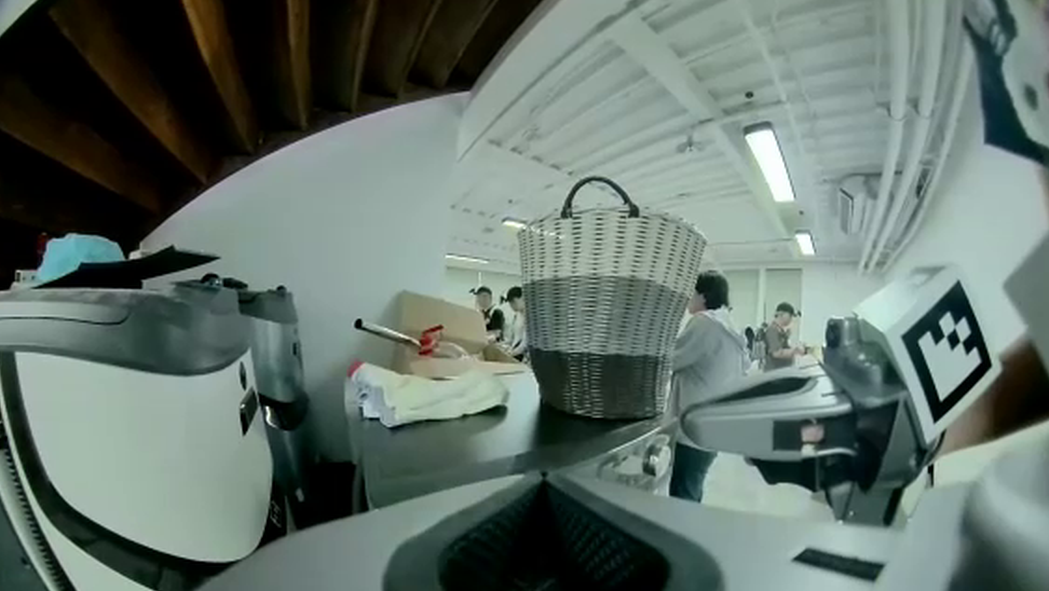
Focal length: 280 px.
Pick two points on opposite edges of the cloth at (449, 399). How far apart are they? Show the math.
Real size ≈ 30.0 cm
Edges: (359, 394), (506, 403)
Size in the image = √((506 - 359)² + (403 - 394)²) = 147 px
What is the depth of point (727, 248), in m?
4.192
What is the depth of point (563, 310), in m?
0.557
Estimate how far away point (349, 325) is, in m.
1.419
